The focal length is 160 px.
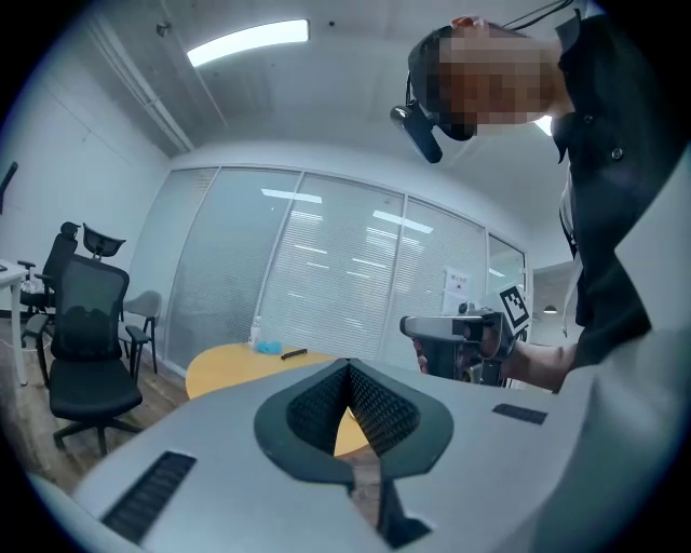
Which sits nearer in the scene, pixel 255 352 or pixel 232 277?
pixel 255 352

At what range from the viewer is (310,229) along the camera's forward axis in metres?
1.408

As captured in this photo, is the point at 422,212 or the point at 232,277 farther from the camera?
the point at 422,212

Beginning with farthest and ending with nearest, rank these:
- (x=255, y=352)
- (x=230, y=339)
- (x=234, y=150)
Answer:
(x=234, y=150), (x=230, y=339), (x=255, y=352)

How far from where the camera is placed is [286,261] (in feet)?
4.437

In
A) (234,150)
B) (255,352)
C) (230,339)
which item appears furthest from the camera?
(234,150)

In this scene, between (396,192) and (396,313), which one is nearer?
(396,313)

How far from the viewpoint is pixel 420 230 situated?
1496 millimetres

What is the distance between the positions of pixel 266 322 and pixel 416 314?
1313 mm

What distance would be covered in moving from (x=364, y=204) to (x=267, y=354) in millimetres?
1492

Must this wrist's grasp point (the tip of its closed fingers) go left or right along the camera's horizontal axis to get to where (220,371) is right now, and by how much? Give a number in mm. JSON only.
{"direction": "left", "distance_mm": 564}

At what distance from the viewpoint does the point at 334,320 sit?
1.315 metres

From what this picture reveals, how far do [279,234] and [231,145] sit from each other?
61.50 inches

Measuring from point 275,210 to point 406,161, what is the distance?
157.7cm

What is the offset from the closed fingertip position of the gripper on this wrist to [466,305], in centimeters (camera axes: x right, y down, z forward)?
(19.0, -1.0, 11.7)

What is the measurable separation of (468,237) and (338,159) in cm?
167.5

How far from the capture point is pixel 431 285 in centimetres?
142.4

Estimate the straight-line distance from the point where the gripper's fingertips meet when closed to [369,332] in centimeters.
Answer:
129.2

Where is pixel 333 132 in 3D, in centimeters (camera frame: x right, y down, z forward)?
(-15.0, -178.8, 157.8)

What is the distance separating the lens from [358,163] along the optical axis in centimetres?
154.5

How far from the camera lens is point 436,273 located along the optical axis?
144.5cm

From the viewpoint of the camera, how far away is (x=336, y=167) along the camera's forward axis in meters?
1.515

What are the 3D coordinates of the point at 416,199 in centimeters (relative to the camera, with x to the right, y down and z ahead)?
(74.6, -84.0, 153.2)

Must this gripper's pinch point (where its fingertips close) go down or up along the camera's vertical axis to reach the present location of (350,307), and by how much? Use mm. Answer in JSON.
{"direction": "down", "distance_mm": 186}

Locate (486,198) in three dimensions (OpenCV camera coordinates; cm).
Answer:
(191.1, -109.6, 165.6)

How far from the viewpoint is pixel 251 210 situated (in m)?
1.391

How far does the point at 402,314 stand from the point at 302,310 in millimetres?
855
